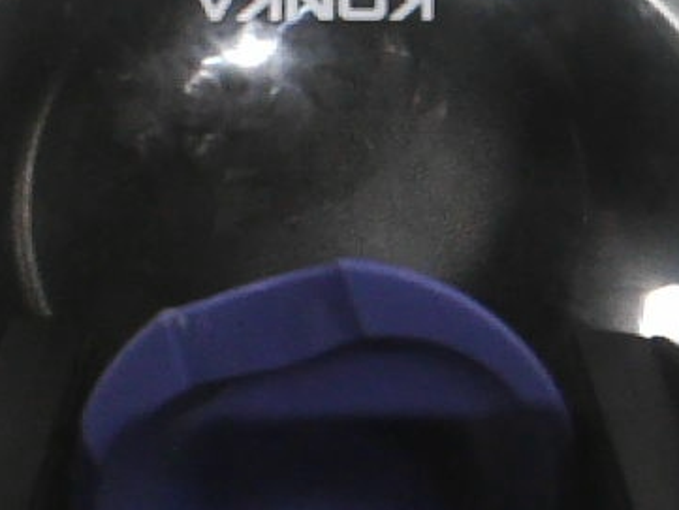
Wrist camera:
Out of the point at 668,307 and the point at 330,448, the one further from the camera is the point at 668,307.
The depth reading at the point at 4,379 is 10 centimeters.
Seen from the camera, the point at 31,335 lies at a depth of 10 centimeters.
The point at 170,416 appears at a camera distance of 10 centimeters.
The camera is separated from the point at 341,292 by 10 centimeters.
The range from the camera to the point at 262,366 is 10 centimeters.
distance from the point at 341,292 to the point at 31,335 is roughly 3 centimeters
